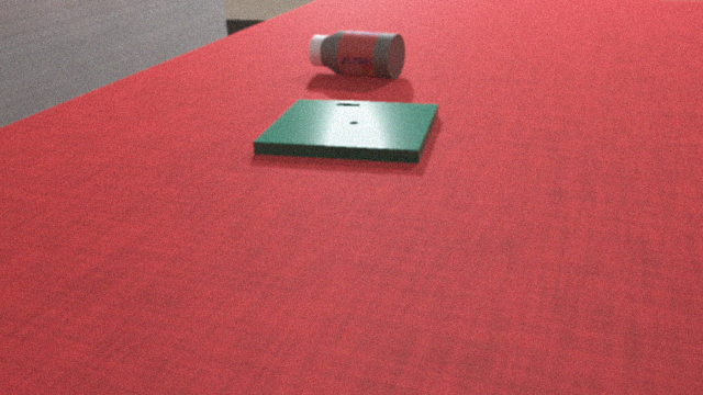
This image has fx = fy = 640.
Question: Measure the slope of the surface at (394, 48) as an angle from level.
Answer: 89°

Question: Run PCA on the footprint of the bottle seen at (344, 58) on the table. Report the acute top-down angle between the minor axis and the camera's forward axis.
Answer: 27°

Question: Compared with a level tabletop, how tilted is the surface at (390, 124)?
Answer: 0°

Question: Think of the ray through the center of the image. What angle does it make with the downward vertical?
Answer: 64°

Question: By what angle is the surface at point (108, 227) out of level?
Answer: 0°

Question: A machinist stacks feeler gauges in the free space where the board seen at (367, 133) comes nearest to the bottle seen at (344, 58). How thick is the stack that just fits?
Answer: 8.3 centimeters

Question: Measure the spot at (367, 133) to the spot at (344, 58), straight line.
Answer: 17.5 centimeters

